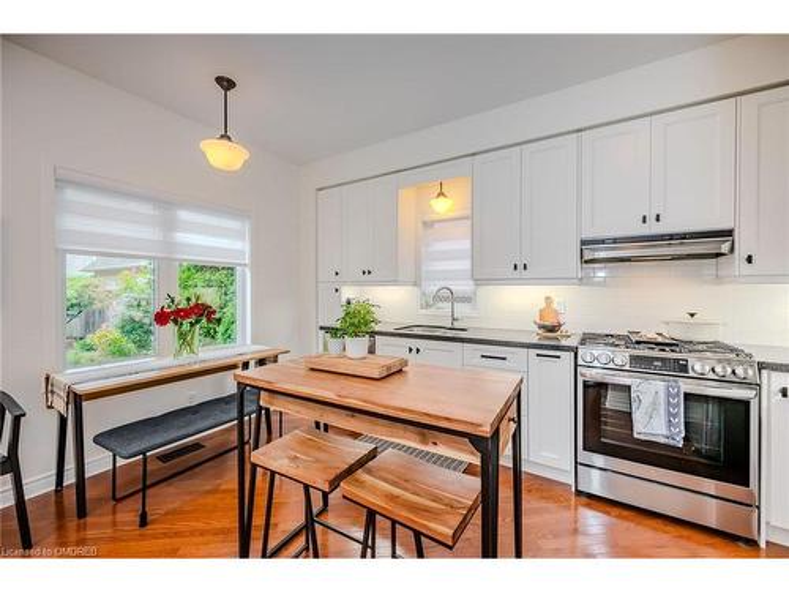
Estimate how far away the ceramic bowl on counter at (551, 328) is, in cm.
263.5
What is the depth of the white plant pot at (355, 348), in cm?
163.7
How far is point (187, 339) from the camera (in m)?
2.666
